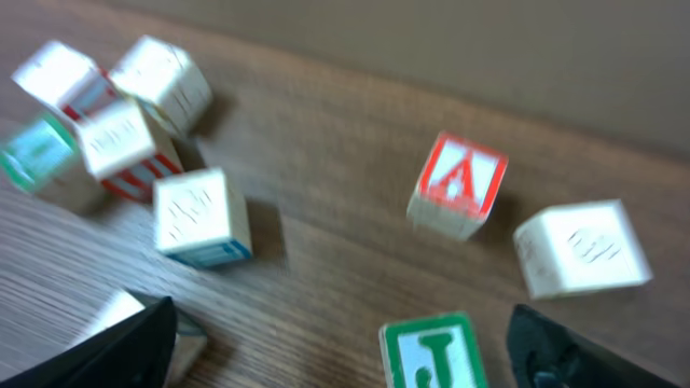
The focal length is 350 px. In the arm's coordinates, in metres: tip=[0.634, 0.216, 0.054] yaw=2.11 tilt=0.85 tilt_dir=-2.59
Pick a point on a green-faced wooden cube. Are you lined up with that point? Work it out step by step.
Green-faced wooden cube: pixel (429, 350)
Spot straight below the gripper: (342, 331)
Error right in the image ≈ 0.030 m
Error up in the image ≈ -0.007 m
Image right, in the arm's axes = (cos(yaw), sin(yaw)) = (cos(2.11), sin(2.11)) = (-0.513, 0.858)
Image up, in the arm's axes = (-sin(yaw), cos(yaw)) = (-0.858, -0.513)
Move = error right × image right + error up × image up = 0.030 × (-0.513, 0.858) + (-0.007) × (-0.858, -0.513) = (-0.009, 0.029) m
Target = tip + move = (0.634, 0.216) + (-0.009, 0.029) = (0.625, 0.245) m
Length of the move = √((-0.009)² + 0.029²) = 0.030 m
Lined up (within 0.02 m)? 0.030 ≥ 0.02, so no
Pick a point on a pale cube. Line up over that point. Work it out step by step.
Pale cube: pixel (580, 254)
Spot straight below the gripper: (342, 331)
Error right in the image ≈ 0.087 m
Error up in the image ≈ 0.025 m
Image right, in the arm's axes = (cos(yaw), sin(yaw)) = (cos(2.11), sin(2.11)) = (-0.513, 0.858)
Image up, in the arm's axes = (-sin(yaw), cos(yaw)) = (-0.858, -0.513)
Move = error right × image right + error up × image up = 0.087 × (-0.513, 0.858) + 0.025 × (-0.858, -0.513) = (-0.066, 0.062) m
Target = tip + move = (0.634, 0.216) + (-0.066, 0.062) = (0.568, 0.278) m
Length of the move = √((-0.066)² + 0.062²) = 0.091 m
Already lined up (within 0.02 m)? 0.091 ≥ 0.02, so no
